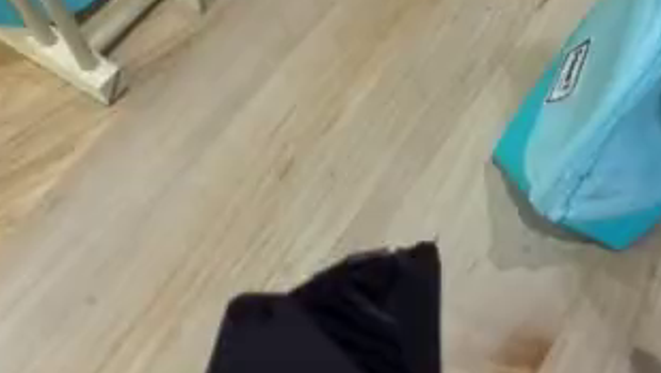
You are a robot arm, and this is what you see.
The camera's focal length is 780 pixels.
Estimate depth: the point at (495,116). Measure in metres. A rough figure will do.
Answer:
0.38
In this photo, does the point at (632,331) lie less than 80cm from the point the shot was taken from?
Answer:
yep
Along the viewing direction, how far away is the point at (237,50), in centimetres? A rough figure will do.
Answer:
40
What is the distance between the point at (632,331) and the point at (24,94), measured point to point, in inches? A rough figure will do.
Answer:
12
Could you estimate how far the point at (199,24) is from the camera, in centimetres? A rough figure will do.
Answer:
41
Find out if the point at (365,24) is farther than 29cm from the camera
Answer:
yep
